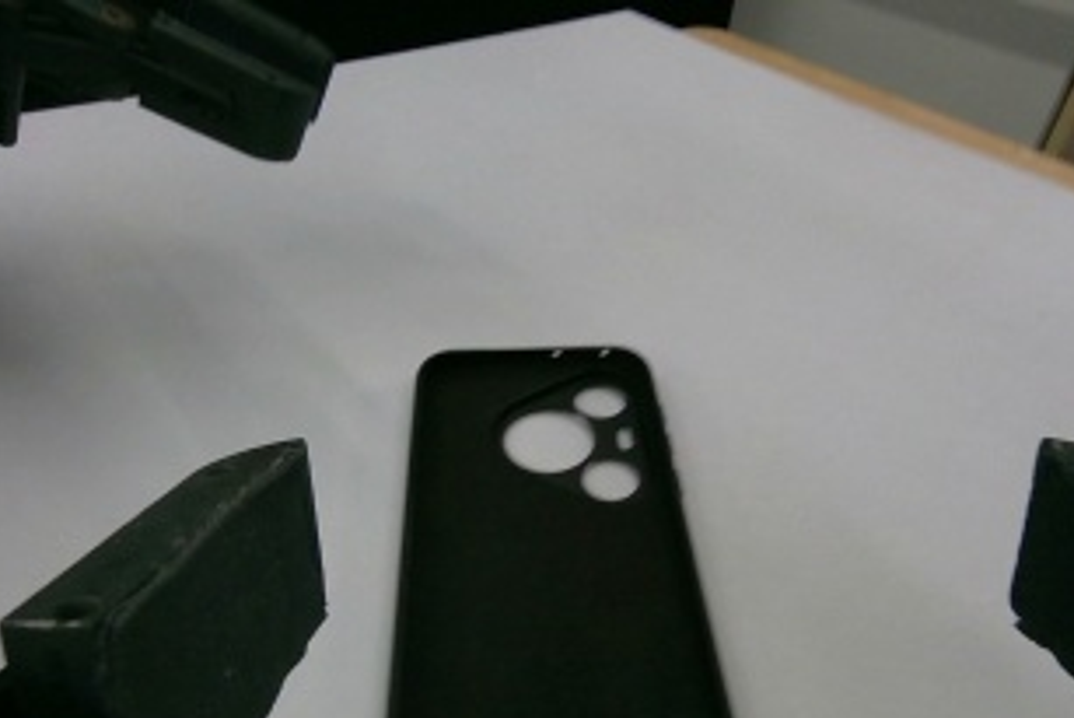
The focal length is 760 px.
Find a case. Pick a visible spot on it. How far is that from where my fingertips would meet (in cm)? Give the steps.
Where the fingertips would meet: at (660, 464), depth ≈ 11.2 cm
Case: at (540, 646), depth ≈ 19.1 cm
Ahead = object depth - fingertip depth = 19.1 - 11.2 = 7.9 cm
Right of the fingertips ≈ -2.4 cm
Down from the fingertips ≈ 5.0 cm
Distance = √(ahead² + right² + down²) = √(7.9² + (-2.4)² + 5.0²) = 9.7 cm
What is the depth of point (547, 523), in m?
0.22
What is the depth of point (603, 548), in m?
0.21
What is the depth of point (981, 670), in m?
0.19
